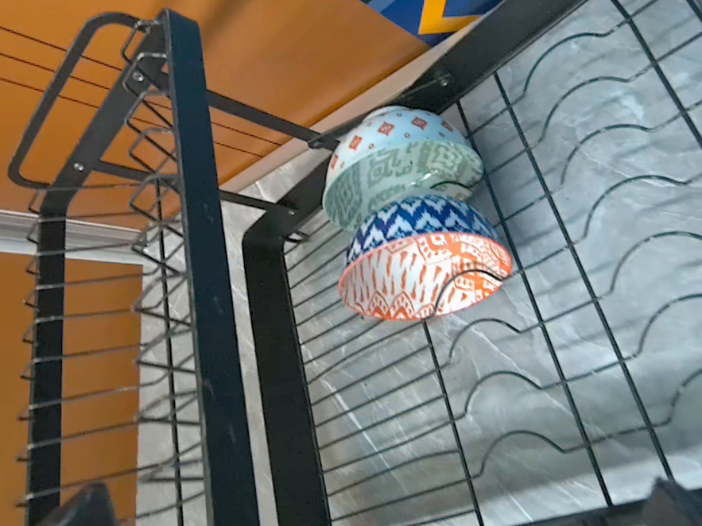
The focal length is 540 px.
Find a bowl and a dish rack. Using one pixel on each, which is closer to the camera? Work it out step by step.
Bowl: at (431, 261), depth ≈ 35.7 cm
Dish rack: at (696, 343), depth ≈ 30.4 cm
Comparison: 30.4 < 35.7
Closer: dish rack
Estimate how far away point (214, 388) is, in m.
0.195
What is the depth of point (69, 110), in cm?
54.2
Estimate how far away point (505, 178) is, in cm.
38.4
